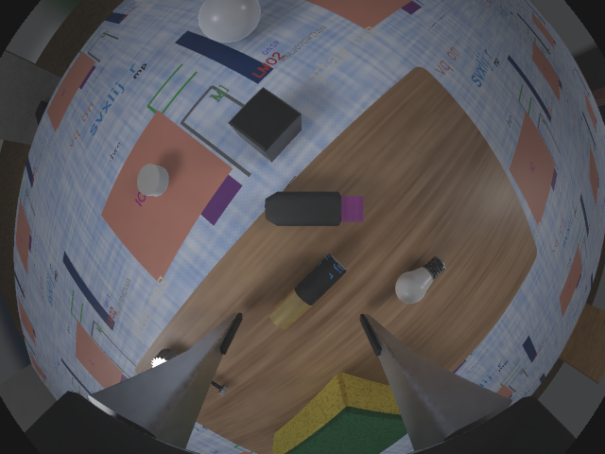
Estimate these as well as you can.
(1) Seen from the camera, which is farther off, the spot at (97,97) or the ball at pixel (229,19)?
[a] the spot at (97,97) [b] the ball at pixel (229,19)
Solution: [a]
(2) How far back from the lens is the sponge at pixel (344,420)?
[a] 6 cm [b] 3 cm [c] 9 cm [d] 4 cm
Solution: [c]
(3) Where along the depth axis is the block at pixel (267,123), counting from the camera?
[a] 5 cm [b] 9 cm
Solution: [b]
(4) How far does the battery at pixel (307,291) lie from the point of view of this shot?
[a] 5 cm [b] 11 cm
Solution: [b]
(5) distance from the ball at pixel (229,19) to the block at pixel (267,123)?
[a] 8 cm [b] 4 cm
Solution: [a]
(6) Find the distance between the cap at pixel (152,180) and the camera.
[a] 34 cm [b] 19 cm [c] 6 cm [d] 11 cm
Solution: [d]
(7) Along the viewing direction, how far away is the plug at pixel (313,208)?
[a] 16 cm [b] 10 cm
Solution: [b]
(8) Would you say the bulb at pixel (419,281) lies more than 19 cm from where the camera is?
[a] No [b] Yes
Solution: [a]
